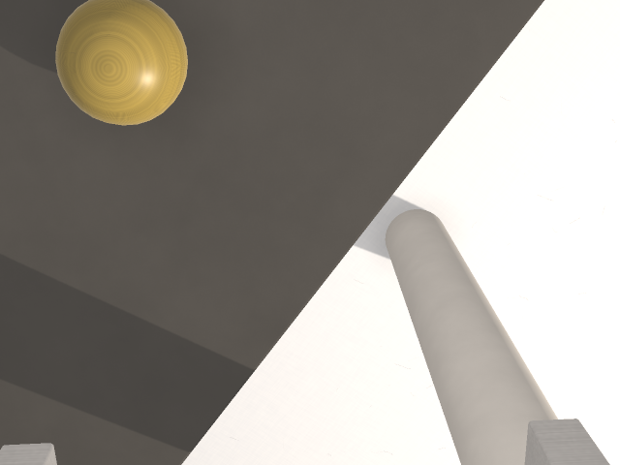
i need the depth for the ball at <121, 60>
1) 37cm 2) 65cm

1

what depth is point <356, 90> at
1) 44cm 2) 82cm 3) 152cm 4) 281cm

1

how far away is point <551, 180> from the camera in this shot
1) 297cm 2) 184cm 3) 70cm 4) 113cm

4

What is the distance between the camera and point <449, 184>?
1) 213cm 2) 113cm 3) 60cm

2

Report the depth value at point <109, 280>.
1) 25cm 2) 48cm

2

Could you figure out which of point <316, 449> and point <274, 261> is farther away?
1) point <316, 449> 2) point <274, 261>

1

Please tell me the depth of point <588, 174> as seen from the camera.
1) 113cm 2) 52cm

1

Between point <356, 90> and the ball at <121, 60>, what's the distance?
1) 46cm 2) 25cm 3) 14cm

3

